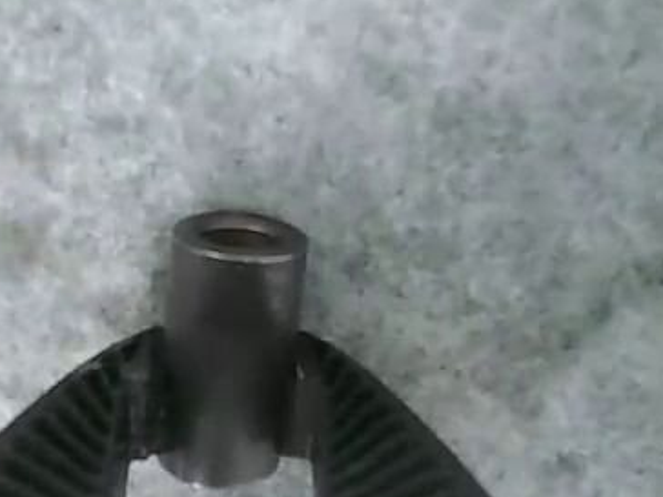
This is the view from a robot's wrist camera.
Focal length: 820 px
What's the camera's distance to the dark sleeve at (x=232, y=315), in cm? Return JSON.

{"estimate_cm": 10.8}

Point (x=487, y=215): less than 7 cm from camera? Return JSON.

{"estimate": false}

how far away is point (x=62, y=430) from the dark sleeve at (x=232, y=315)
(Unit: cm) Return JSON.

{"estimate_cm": 2.5}

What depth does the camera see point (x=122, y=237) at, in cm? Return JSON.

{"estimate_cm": 12.1}

